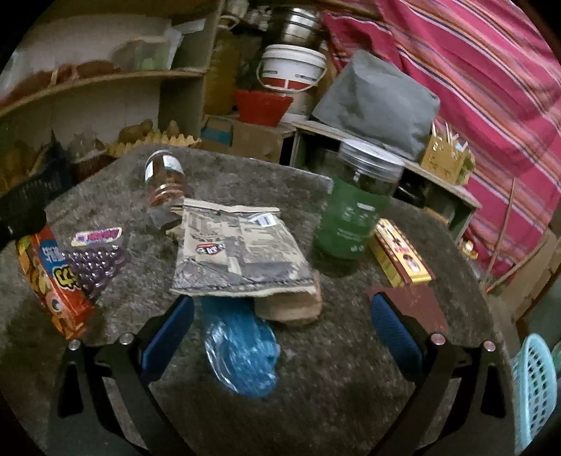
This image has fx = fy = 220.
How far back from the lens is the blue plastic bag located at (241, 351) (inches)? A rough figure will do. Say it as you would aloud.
Four inches.
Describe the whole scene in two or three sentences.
A dark grey surface holds a grey cloth draped over other items, a crinkled blue plastic piece, a green container with a clear lid and a yellow and dark red box. Behind it are shelves with stacked buckets and storage items, plus a pink striped fabric hanging on the right. Dark gripper parts show in the foreground and at the left edge.
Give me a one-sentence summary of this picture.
A gripper's dark fingers reach over a dark grey surface with a folded grey cloth, a green jar and assorted household items on it.
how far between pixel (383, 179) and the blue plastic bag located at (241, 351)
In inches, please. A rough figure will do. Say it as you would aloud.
Six inches.
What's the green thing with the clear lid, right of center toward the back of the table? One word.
Jar
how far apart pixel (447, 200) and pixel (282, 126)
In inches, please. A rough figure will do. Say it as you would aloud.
Twenty-eight inches.
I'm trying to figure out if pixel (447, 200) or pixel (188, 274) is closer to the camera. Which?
Pixel (188, 274).
